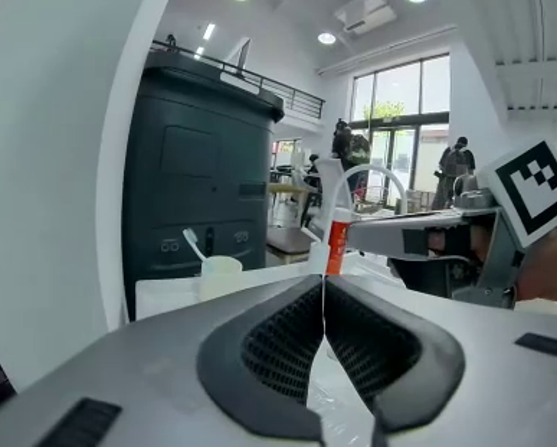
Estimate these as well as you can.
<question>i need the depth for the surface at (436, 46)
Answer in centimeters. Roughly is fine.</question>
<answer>Around 304 centimeters.</answer>
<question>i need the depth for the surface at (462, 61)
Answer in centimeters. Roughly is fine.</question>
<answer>Around 270 centimeters.</answer>
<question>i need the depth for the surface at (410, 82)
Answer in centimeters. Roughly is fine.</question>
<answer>Around 412 centimeters.</answer>
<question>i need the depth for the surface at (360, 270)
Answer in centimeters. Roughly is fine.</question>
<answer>Around 72 centimeters.</answer>
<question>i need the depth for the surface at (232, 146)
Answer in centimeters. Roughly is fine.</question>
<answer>Around 63 centimeters.</answer>
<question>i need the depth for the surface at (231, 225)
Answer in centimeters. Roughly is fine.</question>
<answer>Around 70 centimeters.</answer>
